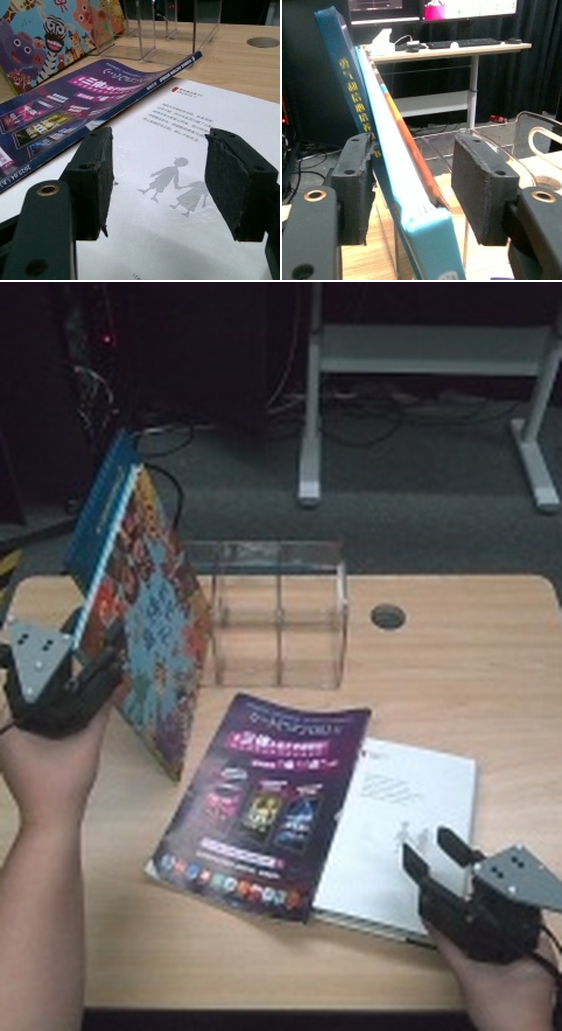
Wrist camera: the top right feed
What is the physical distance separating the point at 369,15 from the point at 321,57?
1.319 ft

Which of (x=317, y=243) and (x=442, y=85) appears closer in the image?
(x=317, y=243)

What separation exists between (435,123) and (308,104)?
1117mm

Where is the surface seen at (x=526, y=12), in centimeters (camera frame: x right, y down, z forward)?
(84.6, -104.9, 219.8)

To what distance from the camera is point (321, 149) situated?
1.94 meters

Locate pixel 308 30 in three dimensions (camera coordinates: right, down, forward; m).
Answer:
(-0.691, -0.665, 1.461)

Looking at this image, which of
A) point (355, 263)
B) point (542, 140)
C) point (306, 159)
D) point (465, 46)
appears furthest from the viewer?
point (306, 159)

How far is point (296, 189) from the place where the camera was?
1.49m

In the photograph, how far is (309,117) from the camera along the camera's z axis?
1744 mm

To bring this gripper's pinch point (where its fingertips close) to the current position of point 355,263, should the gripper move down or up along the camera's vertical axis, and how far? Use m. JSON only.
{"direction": "down", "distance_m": 0.154}

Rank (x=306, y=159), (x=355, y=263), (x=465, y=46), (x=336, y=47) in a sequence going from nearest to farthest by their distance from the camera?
(x=336, y=47) → (x=355, y=263) → (x=465, y=46) → (x=306, y=159)

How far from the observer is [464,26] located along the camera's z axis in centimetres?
195.4

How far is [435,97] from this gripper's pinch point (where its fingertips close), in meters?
1.88

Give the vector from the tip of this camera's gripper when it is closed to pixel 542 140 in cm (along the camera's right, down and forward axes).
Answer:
(17.9, -0.7, 27.9)

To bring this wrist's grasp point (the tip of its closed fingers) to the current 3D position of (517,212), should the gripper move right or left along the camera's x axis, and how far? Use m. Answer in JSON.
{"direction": "right", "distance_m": 0.031}

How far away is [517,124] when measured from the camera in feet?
1.35

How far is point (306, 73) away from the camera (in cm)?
158.7

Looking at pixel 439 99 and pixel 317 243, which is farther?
pixel 439 99

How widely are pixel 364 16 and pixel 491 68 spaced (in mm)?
1211

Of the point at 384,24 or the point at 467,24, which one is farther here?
the point at 467,24

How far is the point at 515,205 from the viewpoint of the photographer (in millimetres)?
75

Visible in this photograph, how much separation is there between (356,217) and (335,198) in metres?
0.01

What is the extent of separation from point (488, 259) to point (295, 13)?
1688 mm

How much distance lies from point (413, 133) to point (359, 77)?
2089 mm

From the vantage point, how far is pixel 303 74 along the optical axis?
5.257ft

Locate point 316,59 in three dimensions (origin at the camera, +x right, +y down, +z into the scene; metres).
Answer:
(-0.661, -0.501, 1.514)

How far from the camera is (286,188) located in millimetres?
1413
